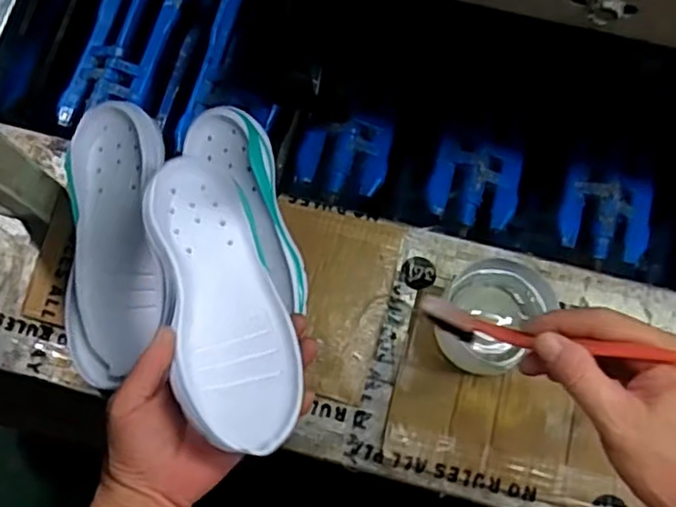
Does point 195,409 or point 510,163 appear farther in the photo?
point 510,163

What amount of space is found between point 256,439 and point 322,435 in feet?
0.597

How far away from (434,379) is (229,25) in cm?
46.3

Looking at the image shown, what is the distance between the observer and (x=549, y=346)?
0.365 metres

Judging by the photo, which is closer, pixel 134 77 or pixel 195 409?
pixel 195 409

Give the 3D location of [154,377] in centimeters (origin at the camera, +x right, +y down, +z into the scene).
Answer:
(-12.4, 8.4, 44.1)

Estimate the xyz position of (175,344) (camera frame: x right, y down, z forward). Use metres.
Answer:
(-0.111, 0.062, 0.446)

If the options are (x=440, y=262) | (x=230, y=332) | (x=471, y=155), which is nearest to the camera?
(x=230, y=332)

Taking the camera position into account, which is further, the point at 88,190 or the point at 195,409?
the point at 88,190

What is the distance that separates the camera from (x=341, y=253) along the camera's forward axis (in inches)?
24.83

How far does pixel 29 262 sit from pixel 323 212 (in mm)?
288

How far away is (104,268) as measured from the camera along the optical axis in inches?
23.13

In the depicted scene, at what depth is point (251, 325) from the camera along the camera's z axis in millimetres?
480

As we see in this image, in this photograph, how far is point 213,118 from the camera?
577mm

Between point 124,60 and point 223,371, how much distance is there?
444 mm

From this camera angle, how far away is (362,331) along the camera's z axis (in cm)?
60.7

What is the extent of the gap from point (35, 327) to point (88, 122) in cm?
20.2

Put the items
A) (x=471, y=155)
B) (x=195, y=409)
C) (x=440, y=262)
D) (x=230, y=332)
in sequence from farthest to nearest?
(x=471, y=155) → (x=440, y=262) → (x=230, y=332) → (x=195, y=409)

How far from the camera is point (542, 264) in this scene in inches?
24.66

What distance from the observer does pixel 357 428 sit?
0.591 m

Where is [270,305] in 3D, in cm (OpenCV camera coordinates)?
(-5.1, 3.9, 49.0)

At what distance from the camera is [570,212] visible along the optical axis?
0.676 meters

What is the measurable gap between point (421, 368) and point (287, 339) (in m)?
0.172
